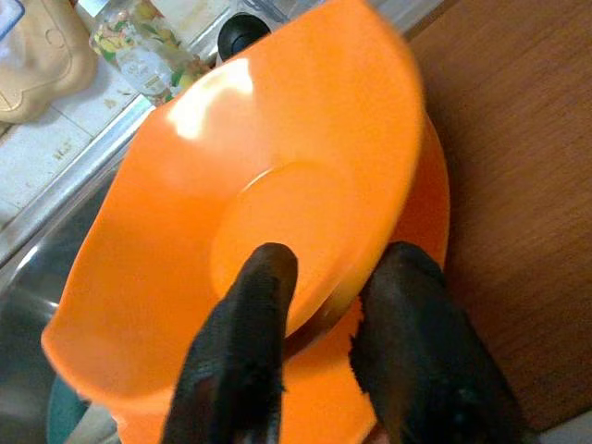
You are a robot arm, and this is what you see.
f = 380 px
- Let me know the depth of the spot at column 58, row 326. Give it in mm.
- 176 mm
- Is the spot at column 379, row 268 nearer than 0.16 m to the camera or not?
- yes
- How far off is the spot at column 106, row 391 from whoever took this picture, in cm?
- 13.4 cm
